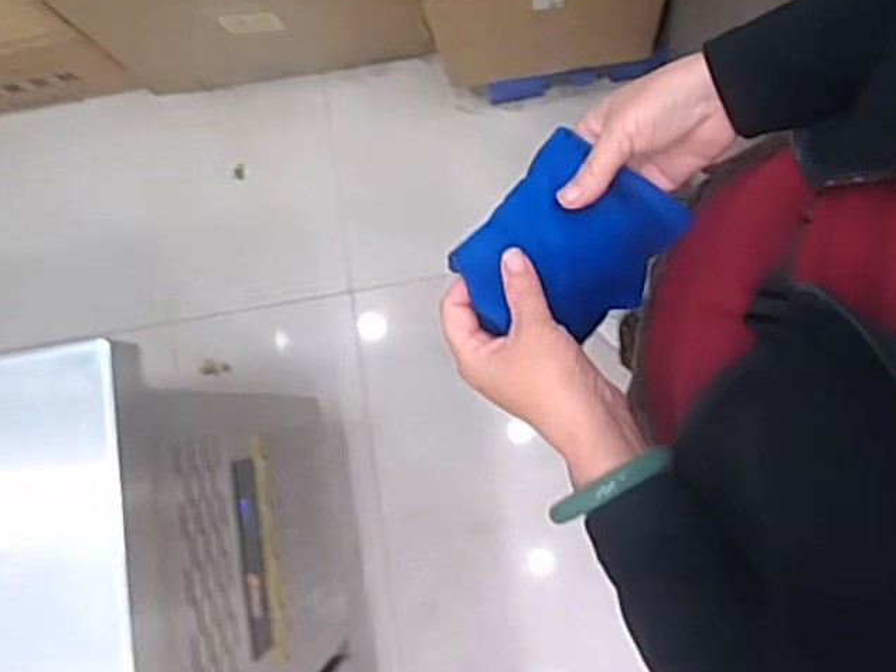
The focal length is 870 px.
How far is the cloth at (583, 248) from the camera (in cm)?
51.3
